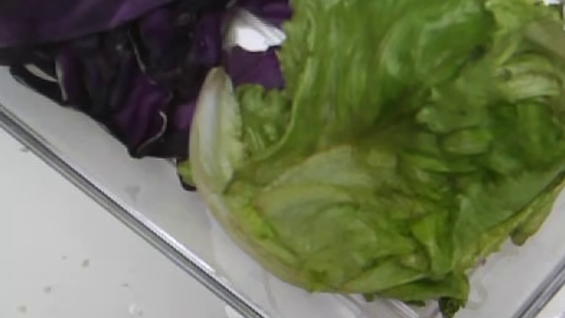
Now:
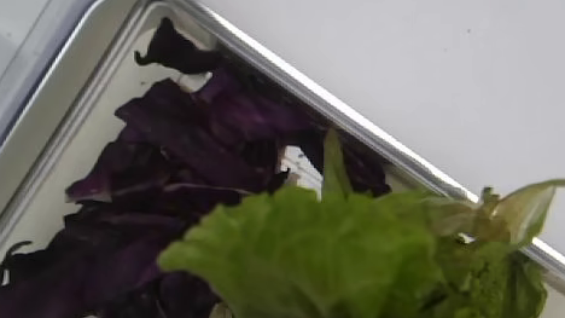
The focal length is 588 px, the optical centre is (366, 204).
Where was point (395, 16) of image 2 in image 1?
out of view
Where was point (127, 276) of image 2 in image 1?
[97, 10]
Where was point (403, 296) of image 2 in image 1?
moved
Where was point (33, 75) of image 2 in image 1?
out of view
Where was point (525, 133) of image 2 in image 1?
out of view
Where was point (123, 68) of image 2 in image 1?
out of view
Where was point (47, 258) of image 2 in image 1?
out of view
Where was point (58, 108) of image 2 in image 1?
out of view
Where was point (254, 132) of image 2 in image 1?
out of view
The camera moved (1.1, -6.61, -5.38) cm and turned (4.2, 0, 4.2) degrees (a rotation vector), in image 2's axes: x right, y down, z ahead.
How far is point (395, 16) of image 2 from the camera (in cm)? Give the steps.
In image 1: out of view, so can't triangulate
Depth by eye ≈ 24.6 cm
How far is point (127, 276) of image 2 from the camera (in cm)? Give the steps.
In image 1: (97, 10)
Lens distortion: small
Corrected for the turn = (97, 10) rotated by (-4.2, 0, -4.2) degrees = (91, 76)
Shift in y = 76 - 276 = -200 px
Pixels from centre = 76 - 204 = -128 px
Depth = (focal length * move down - pixels from centre * move ahead) / shift = (588 * (-6.61) - (-128) * (-5.38)) / (-200) = (-3886.68 - 688.64) / (-200) = -4575.32 / (-200) = 22.9 cm
